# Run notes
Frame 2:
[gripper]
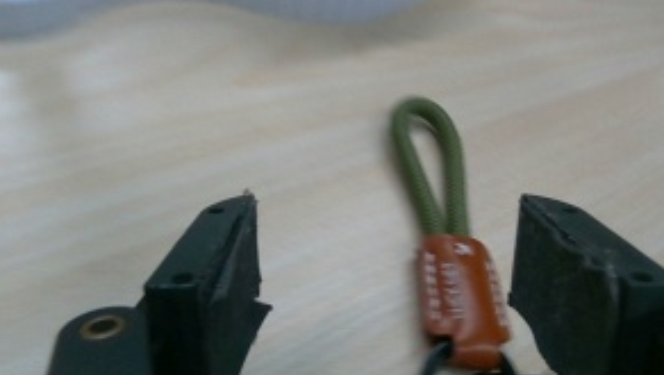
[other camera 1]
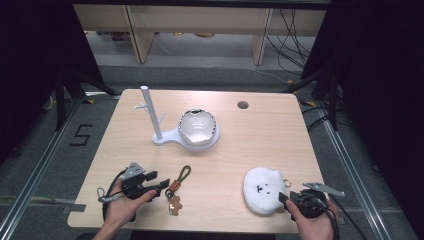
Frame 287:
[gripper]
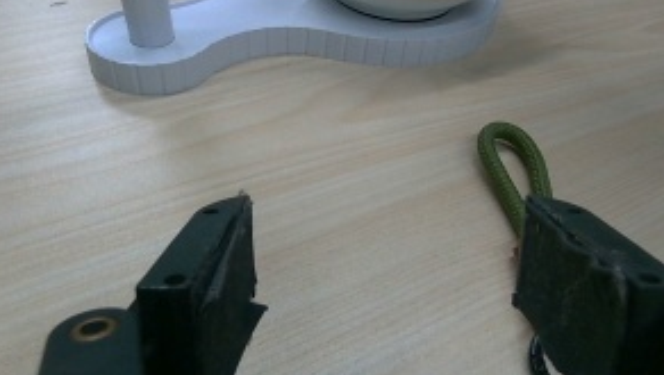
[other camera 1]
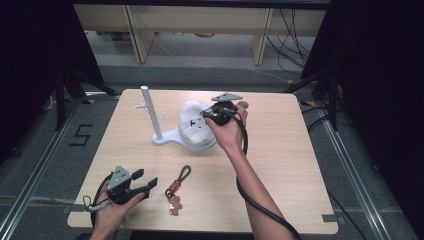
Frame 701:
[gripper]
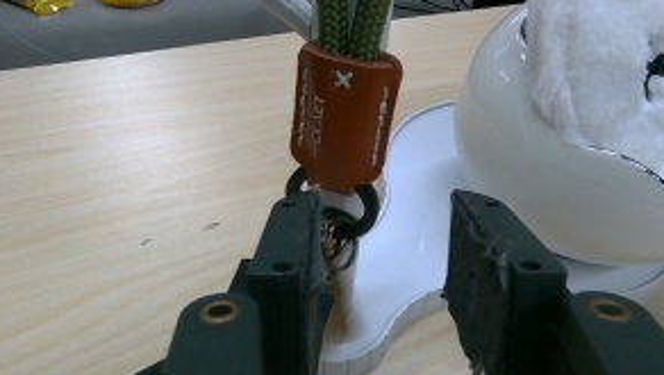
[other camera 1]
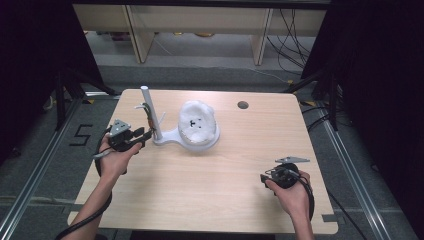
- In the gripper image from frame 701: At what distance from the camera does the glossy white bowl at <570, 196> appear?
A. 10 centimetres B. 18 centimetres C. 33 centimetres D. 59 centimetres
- B
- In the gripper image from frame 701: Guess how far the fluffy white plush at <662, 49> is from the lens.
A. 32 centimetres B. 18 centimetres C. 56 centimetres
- B
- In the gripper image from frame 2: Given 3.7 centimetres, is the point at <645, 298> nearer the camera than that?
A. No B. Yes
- A
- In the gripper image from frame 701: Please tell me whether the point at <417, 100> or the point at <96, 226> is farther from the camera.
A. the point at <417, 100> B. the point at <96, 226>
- A
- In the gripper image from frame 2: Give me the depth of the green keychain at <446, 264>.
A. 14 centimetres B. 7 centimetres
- A
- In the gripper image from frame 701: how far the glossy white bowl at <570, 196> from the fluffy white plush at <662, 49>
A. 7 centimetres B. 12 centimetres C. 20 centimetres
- A
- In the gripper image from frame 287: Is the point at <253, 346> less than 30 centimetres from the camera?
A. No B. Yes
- B
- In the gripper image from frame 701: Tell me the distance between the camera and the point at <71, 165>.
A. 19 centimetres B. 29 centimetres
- B
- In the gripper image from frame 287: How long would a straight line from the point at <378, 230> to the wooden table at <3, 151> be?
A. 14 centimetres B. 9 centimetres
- A
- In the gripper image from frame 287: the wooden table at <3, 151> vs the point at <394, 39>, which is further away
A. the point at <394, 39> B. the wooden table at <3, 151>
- A
